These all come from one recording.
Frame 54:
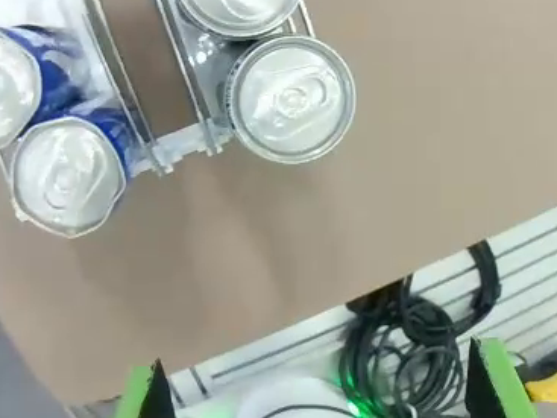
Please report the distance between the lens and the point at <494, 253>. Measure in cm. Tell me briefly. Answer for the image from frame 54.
Looks like 59.7 cm.
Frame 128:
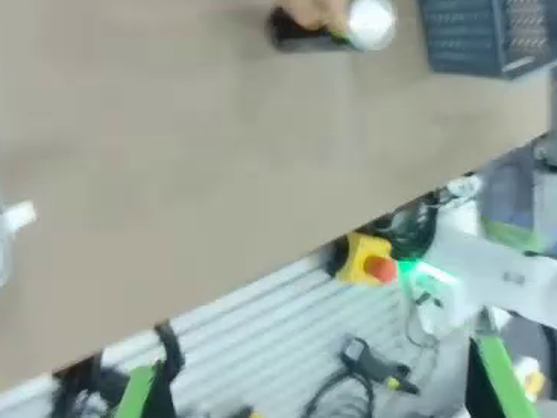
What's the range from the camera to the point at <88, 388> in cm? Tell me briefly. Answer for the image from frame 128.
65.0 cm, roughly.
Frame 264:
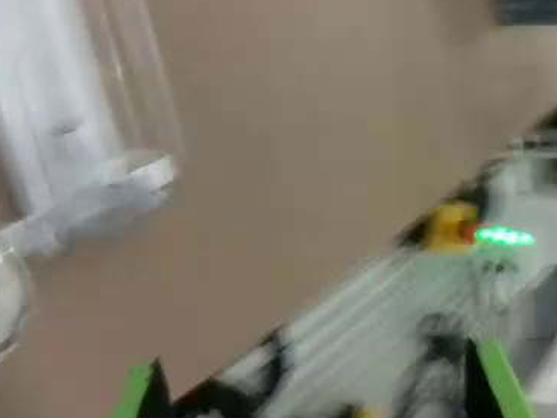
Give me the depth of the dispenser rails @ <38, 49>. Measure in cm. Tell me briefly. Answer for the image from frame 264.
Maybe 29.6 cm.
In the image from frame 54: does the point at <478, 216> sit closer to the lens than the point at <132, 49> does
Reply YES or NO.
NO
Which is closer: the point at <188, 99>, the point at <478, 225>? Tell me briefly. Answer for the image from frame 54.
The point at <188, 99> is the nearer one.
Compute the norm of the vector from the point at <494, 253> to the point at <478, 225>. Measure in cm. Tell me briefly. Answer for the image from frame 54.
Just about 19.2 cm.
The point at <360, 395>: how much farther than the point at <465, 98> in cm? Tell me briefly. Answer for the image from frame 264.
The gap is 12.9 cm.
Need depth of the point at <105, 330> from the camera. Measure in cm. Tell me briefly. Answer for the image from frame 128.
Its depth is about 53.7 cm.
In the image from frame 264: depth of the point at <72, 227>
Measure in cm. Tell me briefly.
32.2 cm or so.
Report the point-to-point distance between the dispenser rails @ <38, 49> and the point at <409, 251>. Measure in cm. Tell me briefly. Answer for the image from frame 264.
Close to 63.8 cm.
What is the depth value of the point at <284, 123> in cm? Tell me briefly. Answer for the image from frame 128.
Approximately 61.2 cm.
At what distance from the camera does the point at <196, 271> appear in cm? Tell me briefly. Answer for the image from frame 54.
Around 39.9 cm.
